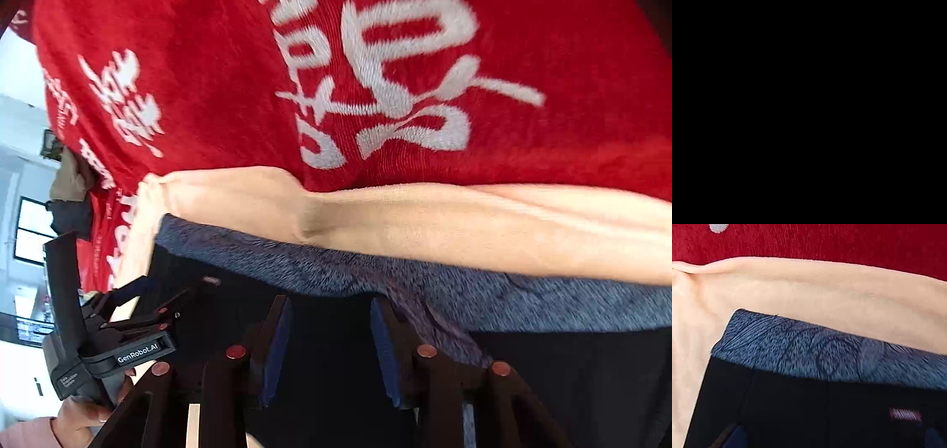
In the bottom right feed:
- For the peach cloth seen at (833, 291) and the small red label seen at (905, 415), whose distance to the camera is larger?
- The peach cloth
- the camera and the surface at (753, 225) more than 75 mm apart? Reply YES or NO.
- YES
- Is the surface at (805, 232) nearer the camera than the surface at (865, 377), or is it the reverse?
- The surface at (865, 377)
